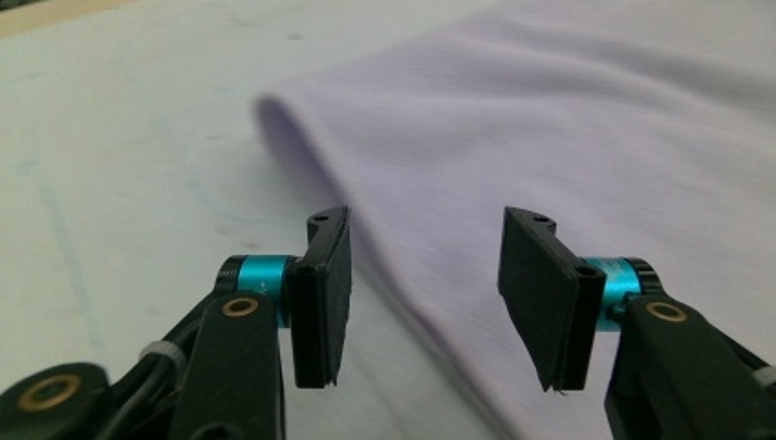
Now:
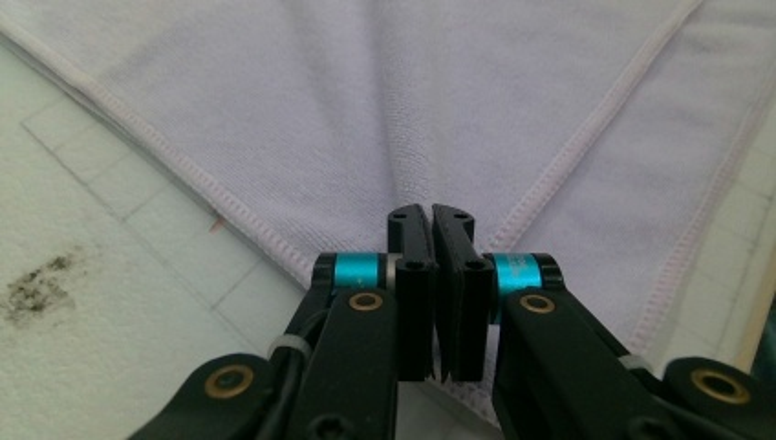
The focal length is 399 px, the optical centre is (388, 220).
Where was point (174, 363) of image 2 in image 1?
out of view
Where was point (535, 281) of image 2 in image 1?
on the gripper
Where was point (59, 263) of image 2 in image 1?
out of view
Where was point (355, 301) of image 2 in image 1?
on the gripper
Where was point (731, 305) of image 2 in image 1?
out of view
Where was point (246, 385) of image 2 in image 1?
on the gripper
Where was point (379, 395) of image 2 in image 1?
on the gripper
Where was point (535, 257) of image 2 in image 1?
on the gripper
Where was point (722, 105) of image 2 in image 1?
out of view
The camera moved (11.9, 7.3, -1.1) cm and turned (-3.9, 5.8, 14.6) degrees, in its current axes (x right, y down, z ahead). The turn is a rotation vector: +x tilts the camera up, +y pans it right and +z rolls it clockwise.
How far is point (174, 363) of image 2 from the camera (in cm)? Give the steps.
Match in image 1: out of view, so can't triangulate
Estimated depth ~ 10.7 cm
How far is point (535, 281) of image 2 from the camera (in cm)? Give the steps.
Match in image 1: it moves with the camera, so can't triangulate
Estimated depth ~ 7.9 cm
